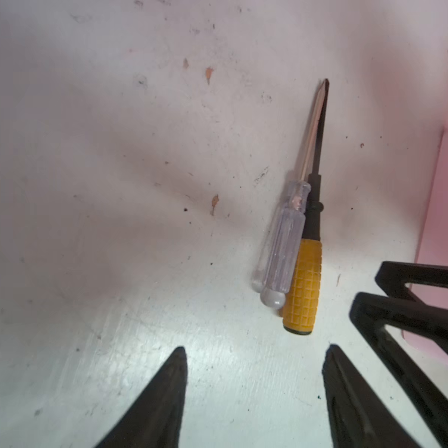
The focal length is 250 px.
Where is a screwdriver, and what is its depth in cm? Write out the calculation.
Location: (290, 223)
Opposite edges: (270, 306), (323, 82)
Span in the image = √((323 − 270)² + (306 − 82)²) = 230 px
Actual span ≈ 14.6 cm
Distance from the camera = focal length × actual span ÷ span in the image = 250 × 14.6 ÷ 230 = 15.9 cm
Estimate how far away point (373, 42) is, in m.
0.21
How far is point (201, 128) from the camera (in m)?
0.13
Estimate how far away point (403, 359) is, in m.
0.11
